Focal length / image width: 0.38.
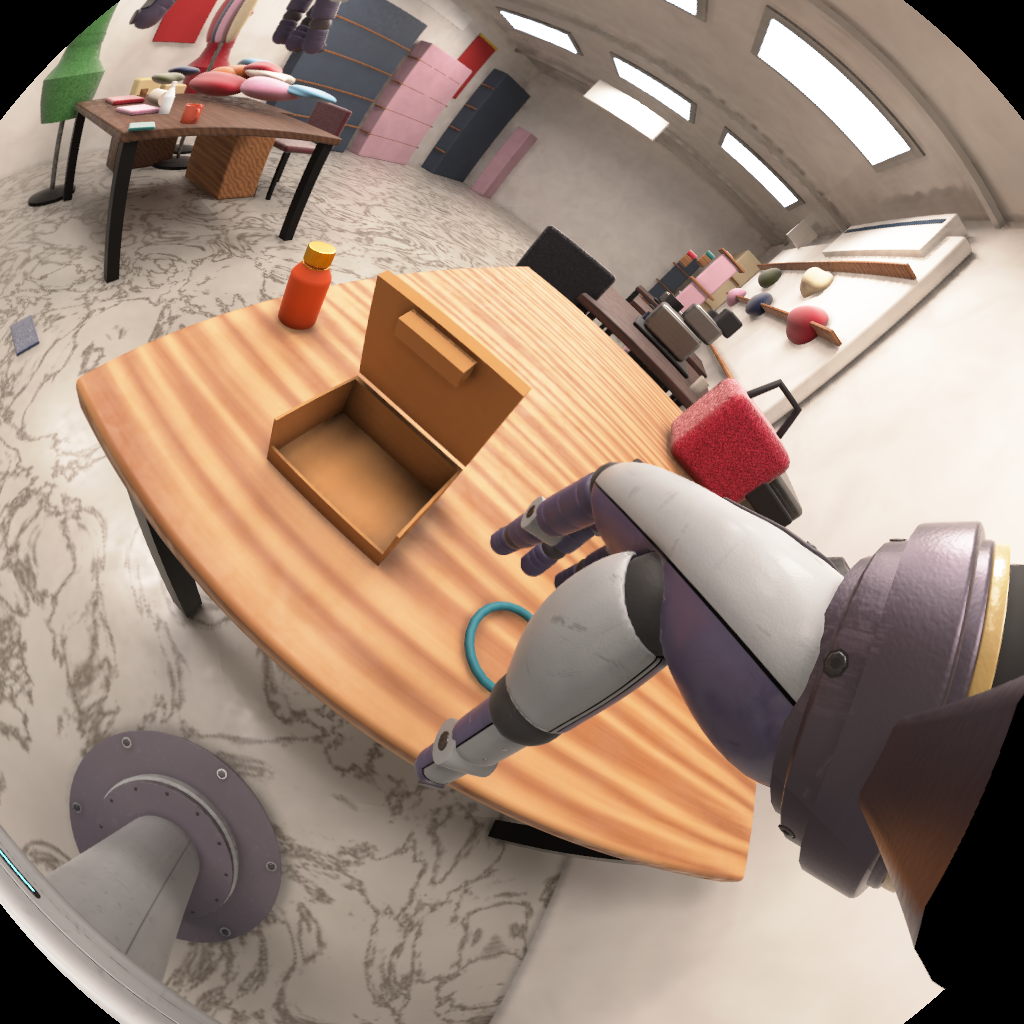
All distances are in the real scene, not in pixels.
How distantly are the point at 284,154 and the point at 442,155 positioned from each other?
5.53 meters

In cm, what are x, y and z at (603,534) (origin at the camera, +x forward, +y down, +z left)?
(11.4, 0.7, -2.7)

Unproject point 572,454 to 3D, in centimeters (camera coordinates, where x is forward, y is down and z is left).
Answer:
(68.9, -10.3, -10.9)

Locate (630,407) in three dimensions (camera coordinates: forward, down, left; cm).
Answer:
(103.8, -29.6, -33.5)

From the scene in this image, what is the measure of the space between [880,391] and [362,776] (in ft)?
7.89

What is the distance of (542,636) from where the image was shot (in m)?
0.09

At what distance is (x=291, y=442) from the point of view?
354mm

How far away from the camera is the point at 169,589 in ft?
2.04

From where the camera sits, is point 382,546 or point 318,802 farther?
point 318,802

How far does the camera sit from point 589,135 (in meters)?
5.12

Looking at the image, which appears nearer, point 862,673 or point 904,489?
point 862,673

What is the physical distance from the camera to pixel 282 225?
1.66 meters

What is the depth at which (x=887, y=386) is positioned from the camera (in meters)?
1.09

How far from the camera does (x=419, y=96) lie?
3.39m

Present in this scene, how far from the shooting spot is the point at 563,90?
4552 millimetres

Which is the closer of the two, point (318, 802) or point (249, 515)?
point (249, 515)

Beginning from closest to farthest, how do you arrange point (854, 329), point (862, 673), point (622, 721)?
1. point (862, 673)
2. point (622, 721)
3. point (854, 329)

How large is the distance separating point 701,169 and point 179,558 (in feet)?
28.05

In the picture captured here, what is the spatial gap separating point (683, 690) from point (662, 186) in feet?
28.98

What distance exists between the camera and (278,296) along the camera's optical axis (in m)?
1.47

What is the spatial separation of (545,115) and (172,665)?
9.83 metres

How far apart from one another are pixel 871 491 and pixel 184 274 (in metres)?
3.07

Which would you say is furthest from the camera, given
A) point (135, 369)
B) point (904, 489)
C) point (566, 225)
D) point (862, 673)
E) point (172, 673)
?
point (566, 225)
